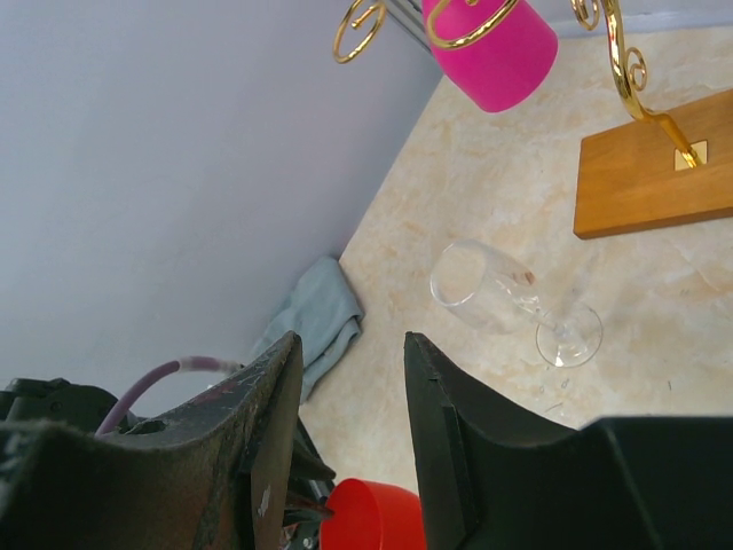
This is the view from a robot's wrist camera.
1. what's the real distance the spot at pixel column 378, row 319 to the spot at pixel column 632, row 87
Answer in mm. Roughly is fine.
466 millimetres
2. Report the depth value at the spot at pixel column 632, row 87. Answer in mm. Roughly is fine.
322 millimetres
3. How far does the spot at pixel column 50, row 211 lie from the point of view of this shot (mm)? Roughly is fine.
679 millimetres
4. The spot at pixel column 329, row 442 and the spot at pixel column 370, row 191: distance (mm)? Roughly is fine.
483 millimetres
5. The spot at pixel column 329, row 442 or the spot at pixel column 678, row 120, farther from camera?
the spot at pixel column 329, row 442
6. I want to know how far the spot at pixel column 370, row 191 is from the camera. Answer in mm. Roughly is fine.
906 millimetres
